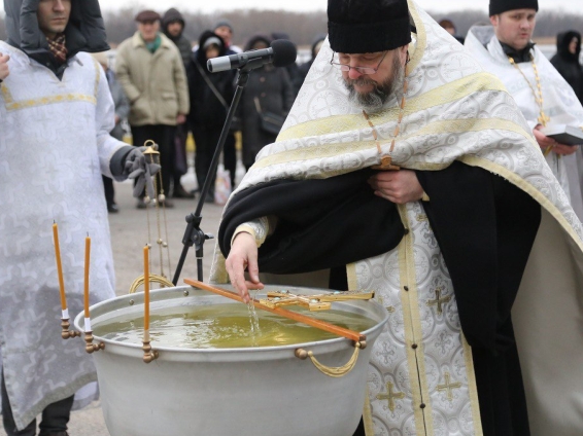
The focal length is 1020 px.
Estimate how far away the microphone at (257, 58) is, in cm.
335.9
